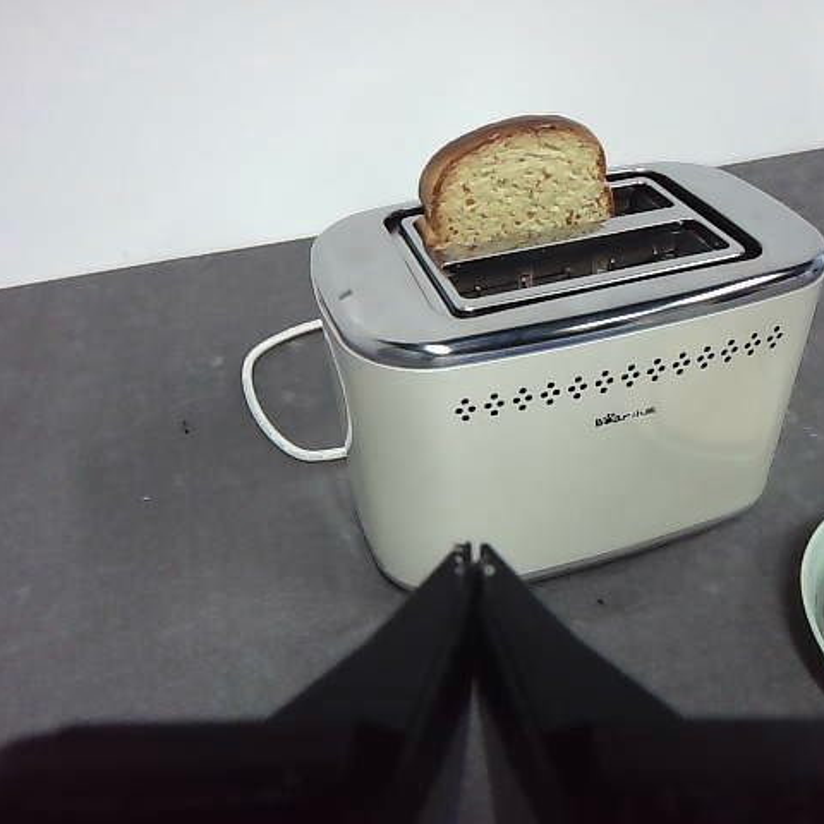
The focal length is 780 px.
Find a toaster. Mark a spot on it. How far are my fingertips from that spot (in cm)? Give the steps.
Where the fingertips would meet: at (472, 570), depth ≈ 13.3 cm
Toaster: at (565, 402), depth ≈ 35.6 cm
Ahead = object depth − fingertip depth = 35.6 − 13.3 = 22.3 cm
Right of the fingertips ≈ 4.2 cm
Down from the fingertips ≈ -3.2 cm
Distance = √(ahead² + right² + down²) = √(22.3² + 4.2² + (-3.2)²) = 22.9 cm
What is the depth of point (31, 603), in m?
0.46
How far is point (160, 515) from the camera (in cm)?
50.5
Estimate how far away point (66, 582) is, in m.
0.47
